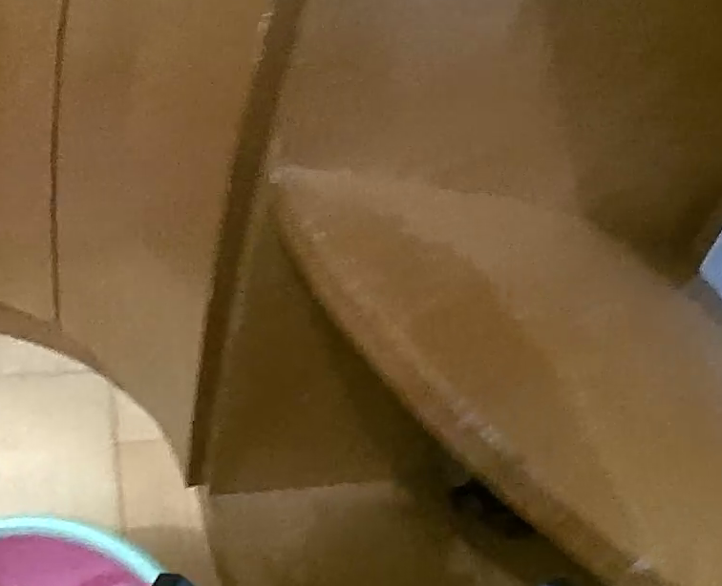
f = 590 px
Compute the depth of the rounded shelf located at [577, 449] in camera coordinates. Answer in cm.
Roughly 21.9cm
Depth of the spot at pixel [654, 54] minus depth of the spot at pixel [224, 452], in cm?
Roughly -14.9cm
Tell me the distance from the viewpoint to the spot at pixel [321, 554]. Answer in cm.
Roughly 50.7cm
